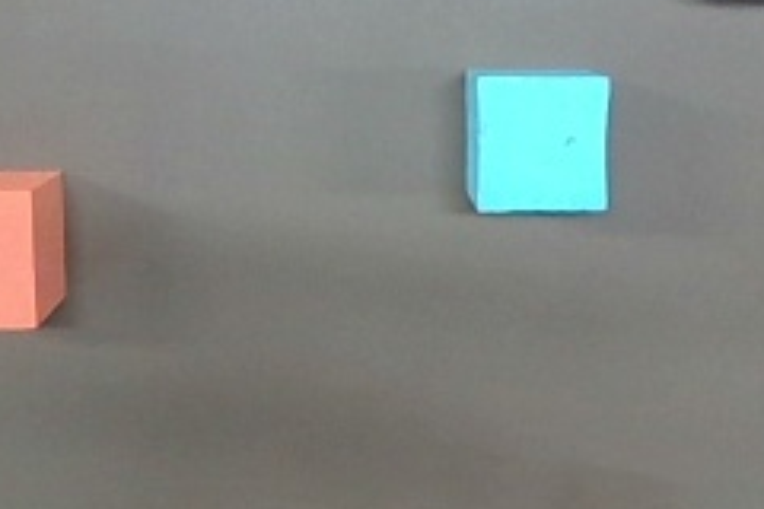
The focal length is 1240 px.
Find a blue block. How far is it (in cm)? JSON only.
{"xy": [533, 122], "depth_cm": 53.9}
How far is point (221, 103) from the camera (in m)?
0.59
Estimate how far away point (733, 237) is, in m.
0.61
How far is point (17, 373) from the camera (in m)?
0.61
